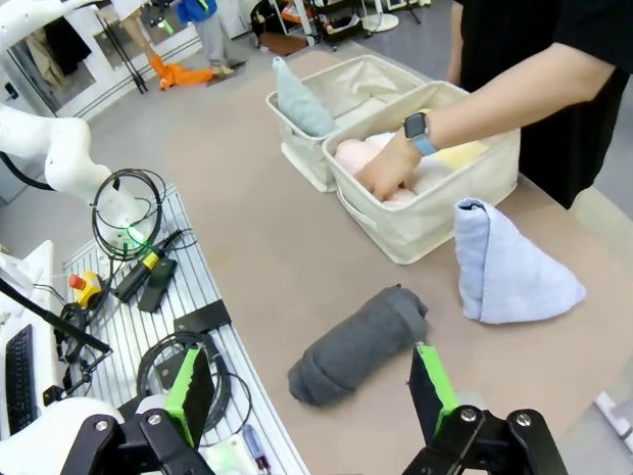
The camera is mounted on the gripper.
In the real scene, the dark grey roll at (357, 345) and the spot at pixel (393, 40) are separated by 3090 mm, point to point.
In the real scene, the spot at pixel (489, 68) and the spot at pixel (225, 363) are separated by 800 mm, point to point.
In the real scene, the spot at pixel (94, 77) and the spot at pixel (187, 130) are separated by 3500 mm, point to point.
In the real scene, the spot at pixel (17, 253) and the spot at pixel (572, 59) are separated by 3877 mm, point to point.
